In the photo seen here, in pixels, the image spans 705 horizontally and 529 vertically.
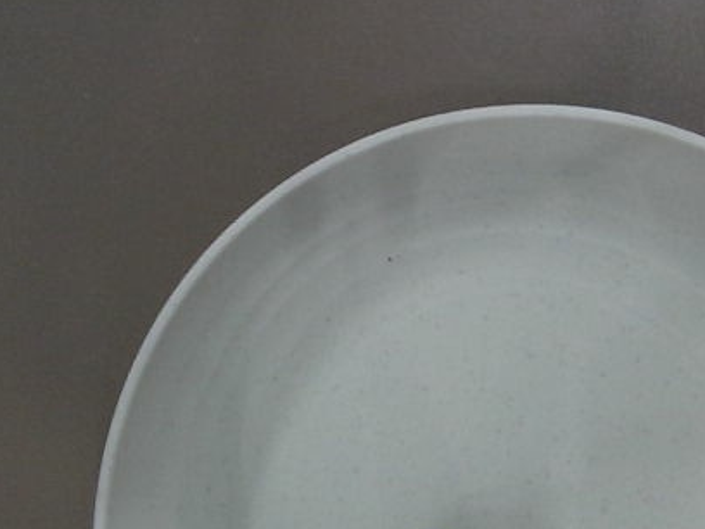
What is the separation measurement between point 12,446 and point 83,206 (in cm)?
6.9

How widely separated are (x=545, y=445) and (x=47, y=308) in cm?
14.0

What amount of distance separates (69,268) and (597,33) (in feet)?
0.53

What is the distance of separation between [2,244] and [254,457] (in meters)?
0.10

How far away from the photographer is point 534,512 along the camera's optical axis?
205 mm

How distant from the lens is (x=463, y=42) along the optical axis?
21.8cm

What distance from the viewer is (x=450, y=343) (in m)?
0.21

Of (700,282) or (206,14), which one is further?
(206,14)

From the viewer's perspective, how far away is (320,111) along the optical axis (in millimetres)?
221

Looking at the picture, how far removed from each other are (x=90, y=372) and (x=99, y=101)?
0.08m

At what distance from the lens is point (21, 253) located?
0.23 meters

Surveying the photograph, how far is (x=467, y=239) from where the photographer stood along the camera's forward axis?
0.21m

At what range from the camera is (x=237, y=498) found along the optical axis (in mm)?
209

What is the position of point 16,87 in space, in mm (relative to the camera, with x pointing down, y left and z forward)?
(-52, 99, 232)

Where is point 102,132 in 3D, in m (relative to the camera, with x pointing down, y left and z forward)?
(-0.038, 0.072, 0.228)

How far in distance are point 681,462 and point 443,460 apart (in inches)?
2.32

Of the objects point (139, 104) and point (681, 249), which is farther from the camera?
point (139, 104)

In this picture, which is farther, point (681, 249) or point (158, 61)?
point (158, 61)

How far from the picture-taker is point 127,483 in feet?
0.63

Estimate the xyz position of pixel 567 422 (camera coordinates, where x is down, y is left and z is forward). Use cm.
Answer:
(4.0, -5.4, 20.6)

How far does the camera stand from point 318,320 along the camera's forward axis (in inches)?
8.31
